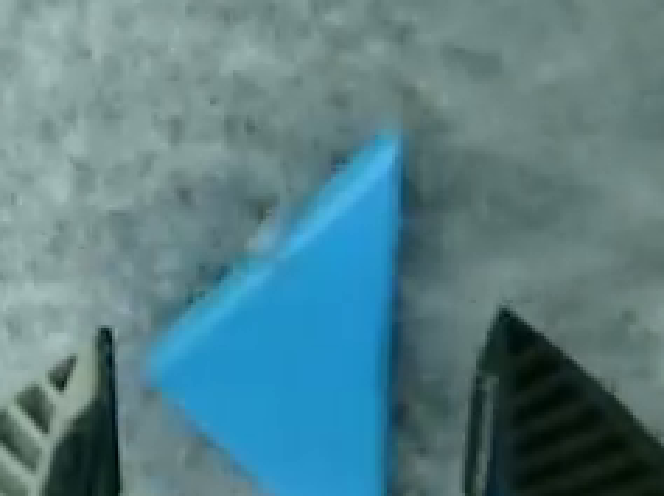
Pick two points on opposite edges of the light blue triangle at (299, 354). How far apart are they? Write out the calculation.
Actual size ≈ 2.4 cm
Edges: (156, 347), (394, 359)
Size in pixels = √((394 - 156)² + (359 - 347)²) = 238 px
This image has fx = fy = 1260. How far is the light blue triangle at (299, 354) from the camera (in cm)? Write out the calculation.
Distance from the camera = focal length · actual size / size in pixels = 1260 · 2.4 / 238 = 12.7 cm
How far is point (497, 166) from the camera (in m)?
0.132
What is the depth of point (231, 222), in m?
0.132
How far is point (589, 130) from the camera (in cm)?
13.1
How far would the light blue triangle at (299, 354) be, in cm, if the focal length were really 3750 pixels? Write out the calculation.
Distance from the camera = focal length · actual size / size in pixels = 3750 · 2.4 / 238 = 37.8 cm
